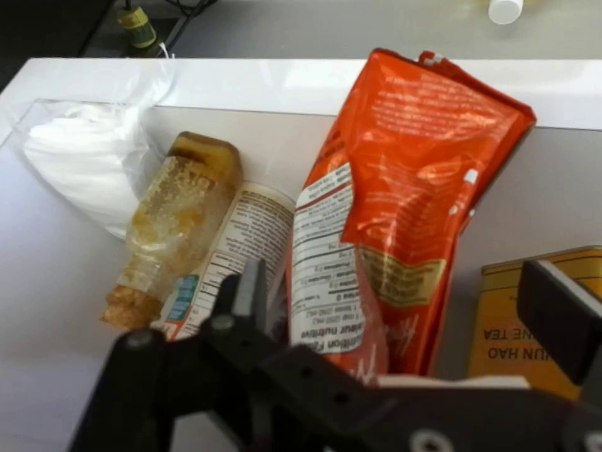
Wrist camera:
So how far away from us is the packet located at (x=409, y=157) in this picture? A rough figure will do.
17 cm
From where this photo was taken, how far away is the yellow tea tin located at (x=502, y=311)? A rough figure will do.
28 cm
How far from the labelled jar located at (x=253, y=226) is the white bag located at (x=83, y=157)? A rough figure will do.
11 cm
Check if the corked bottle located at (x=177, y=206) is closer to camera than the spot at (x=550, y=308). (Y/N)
N
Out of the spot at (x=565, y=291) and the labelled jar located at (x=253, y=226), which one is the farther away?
the labelled jar located at (x=253, y=226)
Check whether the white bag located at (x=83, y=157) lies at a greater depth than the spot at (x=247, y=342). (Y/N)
Y
